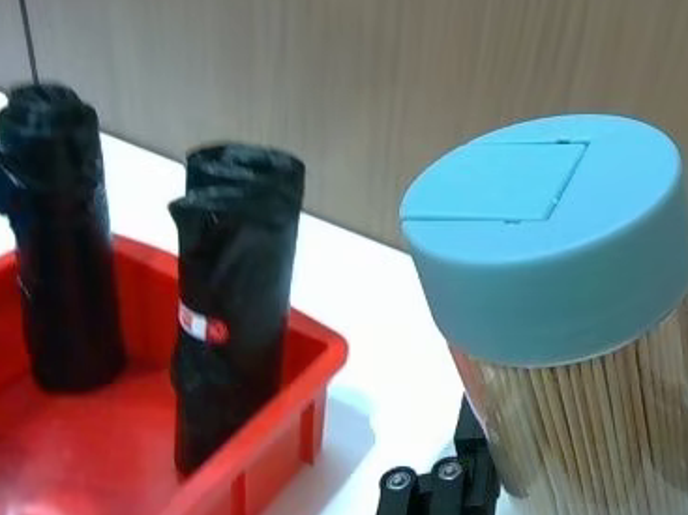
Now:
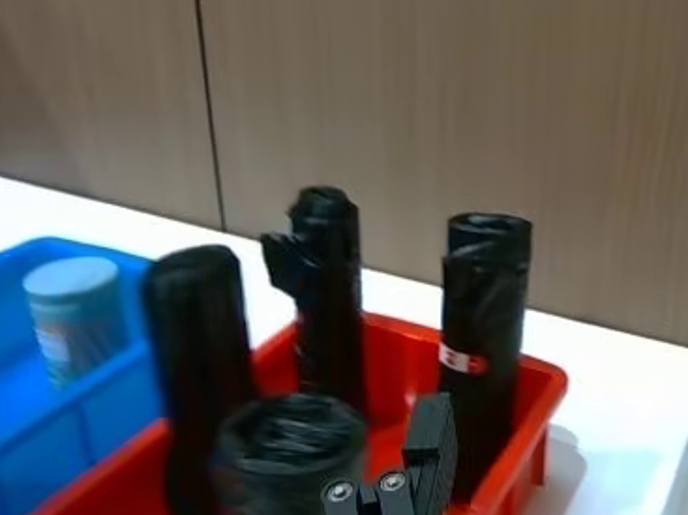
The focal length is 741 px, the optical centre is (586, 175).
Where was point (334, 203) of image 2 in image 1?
[57, 109]
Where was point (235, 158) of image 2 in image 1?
[48, 22]
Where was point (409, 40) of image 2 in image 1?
out of view
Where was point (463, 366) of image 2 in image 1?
[200, 330]
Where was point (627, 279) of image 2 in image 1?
hidden
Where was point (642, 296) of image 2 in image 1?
hidden
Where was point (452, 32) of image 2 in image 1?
out of view
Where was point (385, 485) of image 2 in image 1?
on the gripper
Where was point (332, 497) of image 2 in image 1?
on the gripper
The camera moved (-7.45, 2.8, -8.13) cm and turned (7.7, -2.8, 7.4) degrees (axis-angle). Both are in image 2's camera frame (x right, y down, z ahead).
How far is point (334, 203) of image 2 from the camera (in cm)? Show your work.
In image 1: (57, 109)
Lens distortion: too large to triangulate
Depth by eye: about 41.4 cm
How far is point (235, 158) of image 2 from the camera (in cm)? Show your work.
In image 1: (48, 22)
Lens distortion: too large to triangulate
Depth by eye: about 68.2 cm
